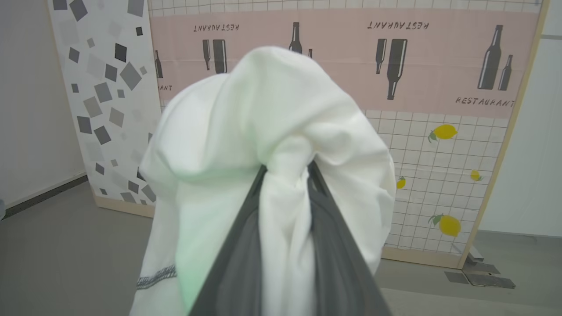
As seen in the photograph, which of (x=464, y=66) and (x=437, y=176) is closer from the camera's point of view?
(x=464, y=66)

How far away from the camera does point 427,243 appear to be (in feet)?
2.612

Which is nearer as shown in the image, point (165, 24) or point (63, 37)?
point (165, 24)

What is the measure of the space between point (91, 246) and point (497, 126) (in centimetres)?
159.6

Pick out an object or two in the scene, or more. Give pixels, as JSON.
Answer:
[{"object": "garment", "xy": [263, 109]}]

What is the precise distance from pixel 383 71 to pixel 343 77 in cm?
11.9

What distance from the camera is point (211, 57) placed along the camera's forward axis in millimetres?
739

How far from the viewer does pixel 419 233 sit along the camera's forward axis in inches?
31.17

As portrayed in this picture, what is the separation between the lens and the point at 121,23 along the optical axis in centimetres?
75.9

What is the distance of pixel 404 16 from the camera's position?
59.7 centimetres

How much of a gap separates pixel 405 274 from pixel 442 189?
360mm

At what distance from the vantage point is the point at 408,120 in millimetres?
682

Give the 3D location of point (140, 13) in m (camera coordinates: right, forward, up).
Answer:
(-0.489, 0.733, 0.485)

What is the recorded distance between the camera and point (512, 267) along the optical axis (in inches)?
31.73

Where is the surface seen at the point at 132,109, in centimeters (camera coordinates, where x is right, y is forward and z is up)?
(-60.1, 86.9, 17.2)

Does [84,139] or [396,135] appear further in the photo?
[84,139]

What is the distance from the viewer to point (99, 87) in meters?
0.869

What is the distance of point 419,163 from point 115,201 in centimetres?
138.8
